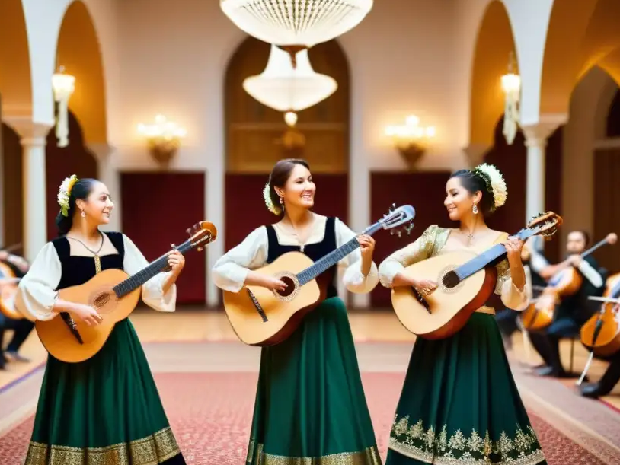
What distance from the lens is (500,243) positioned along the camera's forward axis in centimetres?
423

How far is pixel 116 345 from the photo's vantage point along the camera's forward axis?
4.22 meters

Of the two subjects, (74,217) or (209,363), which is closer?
(74,217)

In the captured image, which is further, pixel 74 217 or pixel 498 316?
pixel 498 316

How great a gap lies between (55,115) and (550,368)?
8.42 meters

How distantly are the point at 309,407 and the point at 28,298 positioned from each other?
50.3 inches

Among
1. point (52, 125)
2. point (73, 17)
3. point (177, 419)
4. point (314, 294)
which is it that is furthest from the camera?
point (73, 17)

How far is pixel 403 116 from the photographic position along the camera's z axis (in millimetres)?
14828

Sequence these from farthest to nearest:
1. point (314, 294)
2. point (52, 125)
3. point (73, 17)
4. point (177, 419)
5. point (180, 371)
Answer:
point (73, 17), point (52, 125), point (180, 371), point (177, 419), point (314, 294)

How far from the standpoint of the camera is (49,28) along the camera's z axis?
10887mm

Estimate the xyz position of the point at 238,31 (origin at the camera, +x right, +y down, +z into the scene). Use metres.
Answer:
(-1.07, -3.02, 14.78)

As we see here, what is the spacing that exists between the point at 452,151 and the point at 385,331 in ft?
12.0

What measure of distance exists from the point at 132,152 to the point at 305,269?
11001 millimetres

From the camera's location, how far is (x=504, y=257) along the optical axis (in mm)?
4236

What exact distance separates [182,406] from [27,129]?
15.7 ft

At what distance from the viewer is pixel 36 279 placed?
4.14 m

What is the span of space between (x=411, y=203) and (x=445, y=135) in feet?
3.79

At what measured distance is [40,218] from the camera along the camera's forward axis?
434 inches

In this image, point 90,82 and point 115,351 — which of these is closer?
point 115,351

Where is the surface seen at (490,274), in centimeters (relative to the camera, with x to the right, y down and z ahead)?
(78, 18, 424)

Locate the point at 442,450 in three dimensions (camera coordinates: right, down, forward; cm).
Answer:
(57, 94, 422)

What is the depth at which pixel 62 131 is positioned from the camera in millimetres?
11604

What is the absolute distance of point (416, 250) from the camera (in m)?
4.47
